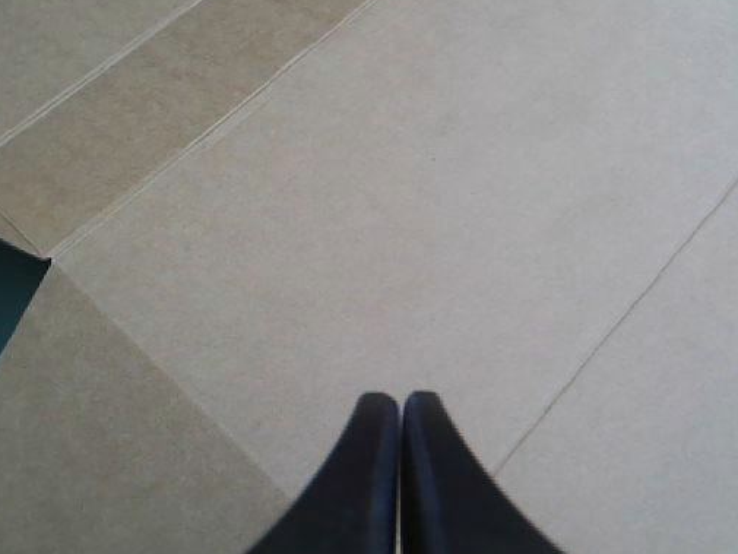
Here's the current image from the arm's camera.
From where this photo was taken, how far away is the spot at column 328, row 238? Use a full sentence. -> Seen from the camera, the spot at column 328, row 238 lies at a depth of 0.293 m.
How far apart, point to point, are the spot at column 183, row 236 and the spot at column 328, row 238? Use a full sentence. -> The real-world distance between the spot at column 183, row 236 and the spot at column 328, row 238 is approximately 0.061 m.
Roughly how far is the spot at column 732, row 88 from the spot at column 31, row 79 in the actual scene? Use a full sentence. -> Taking depth into account, the spot at column 732, row 88 and the spot at column 31, row 79 are 0.327 m apart.
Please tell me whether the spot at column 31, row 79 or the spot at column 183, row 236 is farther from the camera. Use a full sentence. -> Looking at the spot at column 31, row 79 and the spot at column 183, row 236, the one further back is the spot at column 31, row 79.
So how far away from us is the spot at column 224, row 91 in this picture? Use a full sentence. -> From the viewpoint of this photo, the spot at column 224, row 91 is 0.342 m away.
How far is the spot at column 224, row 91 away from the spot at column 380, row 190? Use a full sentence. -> distance from the spot at column 224, row 91 to the spot at column 380, row 190 is roughly 0.098 m
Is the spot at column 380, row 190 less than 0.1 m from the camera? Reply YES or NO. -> NO.
